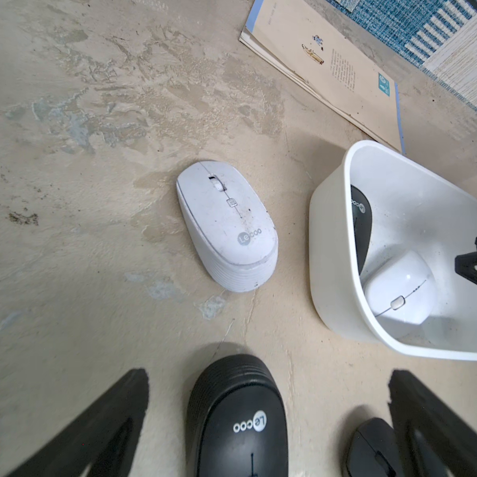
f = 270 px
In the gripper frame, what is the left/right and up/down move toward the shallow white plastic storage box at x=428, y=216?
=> Move the gripper 0.191 m right and 0.043 m down.
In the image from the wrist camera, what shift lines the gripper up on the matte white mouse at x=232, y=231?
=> Move 0.027 m left and 0.007 m up.
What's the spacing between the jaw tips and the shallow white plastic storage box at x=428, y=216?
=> 0.308 m in a straight line.
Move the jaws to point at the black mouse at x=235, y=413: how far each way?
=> You'd go 0.021 m left and 0.060 m down.
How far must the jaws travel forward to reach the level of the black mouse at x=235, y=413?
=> Approximately 0.026 m.
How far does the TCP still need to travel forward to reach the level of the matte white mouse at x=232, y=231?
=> The matte white mouse at x=232, y=231: 0.099 m.
